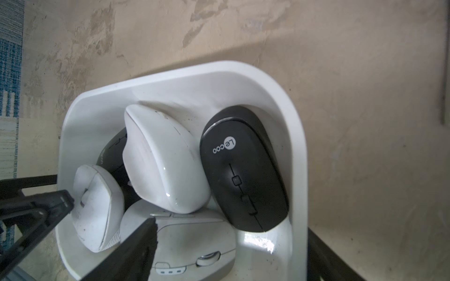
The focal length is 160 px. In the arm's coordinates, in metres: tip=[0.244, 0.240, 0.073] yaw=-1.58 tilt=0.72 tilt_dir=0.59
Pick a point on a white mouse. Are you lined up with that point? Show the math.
White mouse: pixel (161, 153)
Spot straight below the gripper: (240, 214)
Error right in the image ≈ -0.052 m
Error up in the image ≈ 0.043 m
Image right, in the arm's axes = (cos(yaw), sin(yaw)) = (cos(-1.58), sin(-1.58)) = (-0.009, -1.000)
Image up, in the arm's axes = (-sin(yaw), cos(yaw)) = (1.000, -0.009)
Move = error right · image right + error up · image up = -0.052 · (-0.009, -1.000) + 0.043 · (1.000, -0.009) = (0.043, 0.052) m
Goal = tip + move = (0.244, 0.240) + (0.043, 0.052) = (0.287, 0.292) m
Length of the move = √(0.043² + 0.052²) = 0.067 m
Lined up (within 0.02 m)? 0.067 ≥ 0.02, so no
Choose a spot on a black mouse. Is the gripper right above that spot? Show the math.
Black mouse: pixel (236, 150)
Spot straight below the gripper: (240, 214)
Error right in the image ≈ 0.002 m
Error up in the image ≈ 0.045 m
Image right, in the arm's axes = (cos(yaw), sin(yaw)) = (cos(-1.58), sin(-1.58)) = (-0.009, -1.000)
Image up, in the arm's axes = (-sin(yaw), cos(yaw)) = (1.000, -0.009)
Move = error right · image right + error up · image up = 0.002 · (-0.009, -1.000) + 0.045 · (1.000, -0.009) = (0.045, -0.002) m
Goal = tip + move = (0.244, 0.240) + (0.045, -0.002) = (0.289, 0.238) m
Length of the move = √(0.045² + (-0.002)²) = 0.045 m
Lined up (within 0.02 m)? 0.045 ≥ 0.02, so no
